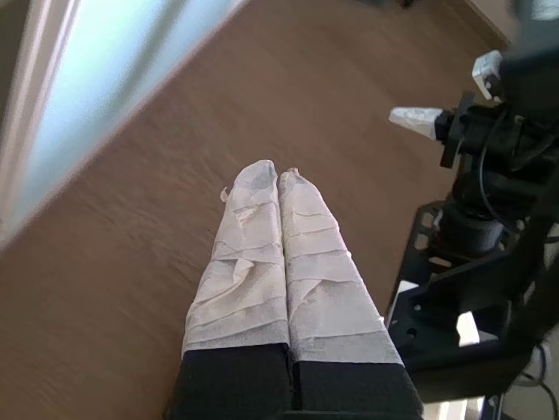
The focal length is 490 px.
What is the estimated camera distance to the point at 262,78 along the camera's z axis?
1457mm

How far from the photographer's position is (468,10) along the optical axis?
2.29 meters

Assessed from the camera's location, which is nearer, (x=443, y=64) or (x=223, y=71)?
(x=223, y=71)

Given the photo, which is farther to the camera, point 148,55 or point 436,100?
point 436,100

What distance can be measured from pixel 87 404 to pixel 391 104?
4.563 ft

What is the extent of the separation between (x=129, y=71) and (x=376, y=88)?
1171mm

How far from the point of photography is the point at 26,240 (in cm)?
89.3

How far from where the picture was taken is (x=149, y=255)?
3.392ft

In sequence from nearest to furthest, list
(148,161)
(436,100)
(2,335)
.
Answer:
(2,335), (148,161), (436,100)

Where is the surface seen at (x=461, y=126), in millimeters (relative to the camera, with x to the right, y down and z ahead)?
(223, -104, 630)

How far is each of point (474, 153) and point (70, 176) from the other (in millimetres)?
746

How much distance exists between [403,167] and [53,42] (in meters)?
1.43

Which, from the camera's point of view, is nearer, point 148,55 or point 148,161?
point 148,55

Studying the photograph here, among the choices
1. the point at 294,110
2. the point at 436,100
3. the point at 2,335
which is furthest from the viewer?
the point at 436,100

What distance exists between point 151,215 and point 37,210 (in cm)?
25.0

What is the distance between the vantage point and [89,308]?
917 mm

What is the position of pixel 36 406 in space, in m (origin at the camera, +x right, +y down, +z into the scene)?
(-0.420, 0.340, 0.801)

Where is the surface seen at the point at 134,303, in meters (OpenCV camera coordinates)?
(-0.297, 0.192, 0.973)

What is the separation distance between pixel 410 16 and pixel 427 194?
0.89 meters

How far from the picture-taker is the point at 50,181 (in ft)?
2.74

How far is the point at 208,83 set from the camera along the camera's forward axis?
132.5 cm

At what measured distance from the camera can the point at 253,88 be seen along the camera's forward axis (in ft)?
4.66

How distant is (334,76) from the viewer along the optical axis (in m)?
1.66
